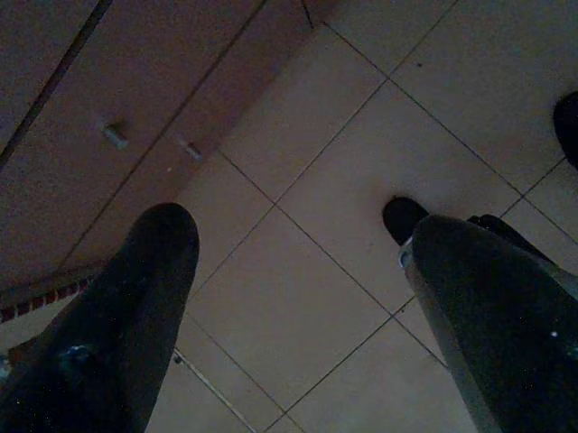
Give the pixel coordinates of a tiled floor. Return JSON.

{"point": [298, 299]}

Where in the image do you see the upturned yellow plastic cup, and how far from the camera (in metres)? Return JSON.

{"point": null, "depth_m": null}

